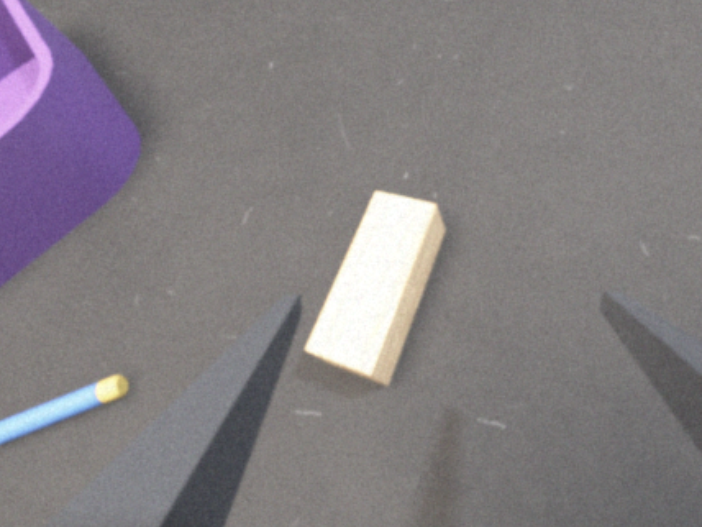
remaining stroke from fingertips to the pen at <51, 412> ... 0.073 metres
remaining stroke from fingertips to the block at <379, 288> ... 0.065 metres
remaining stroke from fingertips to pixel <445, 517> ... 0.026 metres
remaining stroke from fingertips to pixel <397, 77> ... 0.175 metres
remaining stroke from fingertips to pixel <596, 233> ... 0.085 metres
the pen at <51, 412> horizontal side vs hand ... Left
